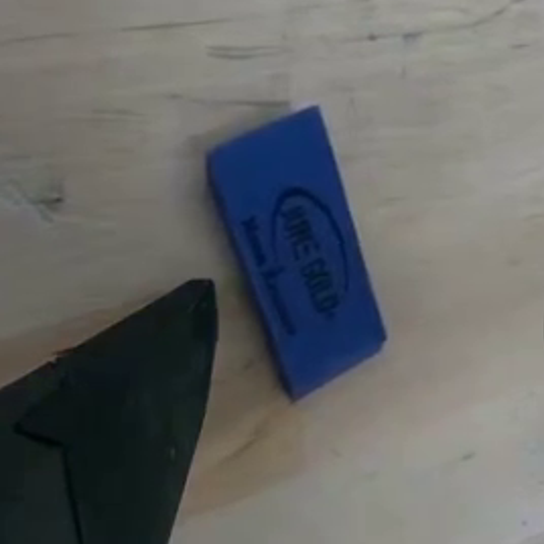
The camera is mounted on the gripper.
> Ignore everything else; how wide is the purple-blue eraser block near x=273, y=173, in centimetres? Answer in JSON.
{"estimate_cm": 2.0}
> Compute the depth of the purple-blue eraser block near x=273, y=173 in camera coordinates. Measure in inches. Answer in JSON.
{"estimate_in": 4.1}
